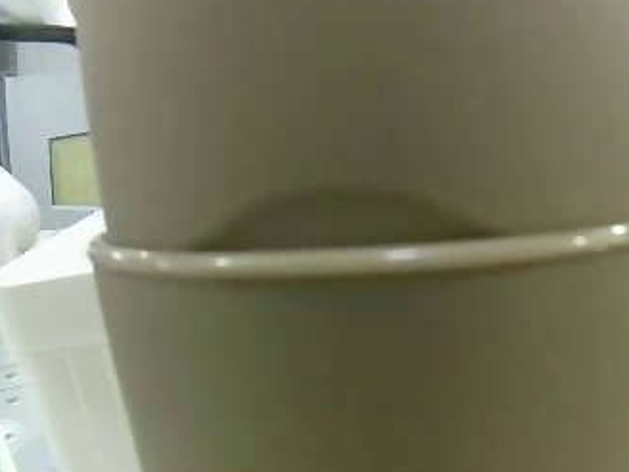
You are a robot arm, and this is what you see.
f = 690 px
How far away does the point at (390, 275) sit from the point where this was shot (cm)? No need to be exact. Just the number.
7

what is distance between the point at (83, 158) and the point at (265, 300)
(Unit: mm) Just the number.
3387

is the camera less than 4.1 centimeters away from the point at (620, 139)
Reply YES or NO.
NO.

